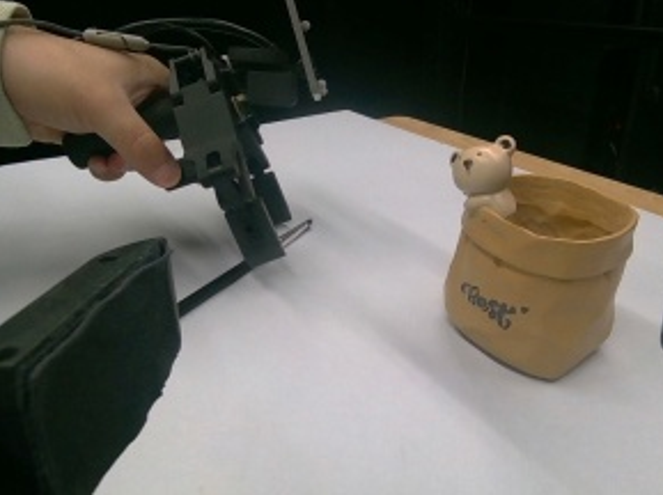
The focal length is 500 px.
is the pot near (537,289) over 10 centimetres wide
Answer in JSON.
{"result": false}
